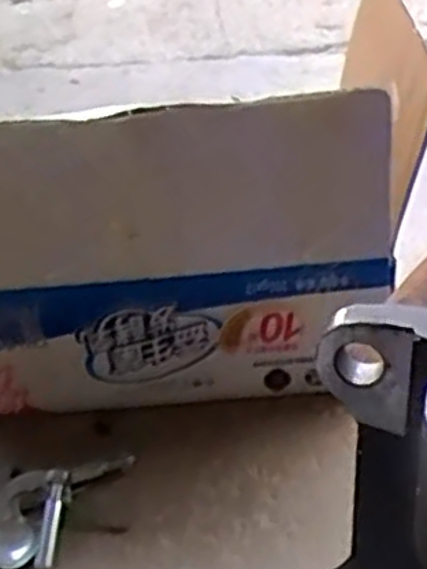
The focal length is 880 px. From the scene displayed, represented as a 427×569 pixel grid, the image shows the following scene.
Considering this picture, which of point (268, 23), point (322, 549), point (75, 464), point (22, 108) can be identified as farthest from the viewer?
point (268, 23)

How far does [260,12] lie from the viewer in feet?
3.638

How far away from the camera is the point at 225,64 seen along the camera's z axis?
0.998 metres

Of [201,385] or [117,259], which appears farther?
[201,385]

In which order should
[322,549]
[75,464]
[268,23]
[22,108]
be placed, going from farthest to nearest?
[268,23] > [22,108] > [75,464] > [322,549]

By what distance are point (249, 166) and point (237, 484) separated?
0.199 meters

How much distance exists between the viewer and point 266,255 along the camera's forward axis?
52.1cm

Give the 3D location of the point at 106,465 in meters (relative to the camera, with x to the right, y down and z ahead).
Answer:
(-0.068, 0.114, 0.558)

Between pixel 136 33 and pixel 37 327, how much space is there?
62.8 centimetres

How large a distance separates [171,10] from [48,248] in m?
0.711

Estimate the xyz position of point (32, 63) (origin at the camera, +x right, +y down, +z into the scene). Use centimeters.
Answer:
(-21.4, -26.1, 103.1)

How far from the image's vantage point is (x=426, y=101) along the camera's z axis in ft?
1.583

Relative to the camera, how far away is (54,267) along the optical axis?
517 mm

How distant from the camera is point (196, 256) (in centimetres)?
51.6

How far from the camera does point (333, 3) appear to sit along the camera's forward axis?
3.624 feet

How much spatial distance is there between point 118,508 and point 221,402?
0.104 meters

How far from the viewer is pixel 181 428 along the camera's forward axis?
582 millimetres

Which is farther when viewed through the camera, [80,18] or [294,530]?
[80,18]

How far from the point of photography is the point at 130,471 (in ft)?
1.818

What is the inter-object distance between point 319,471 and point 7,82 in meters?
0.644

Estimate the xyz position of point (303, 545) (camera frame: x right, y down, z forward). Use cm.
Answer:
(5.2, 15.0, 50.9)

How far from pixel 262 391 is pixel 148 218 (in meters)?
0.165
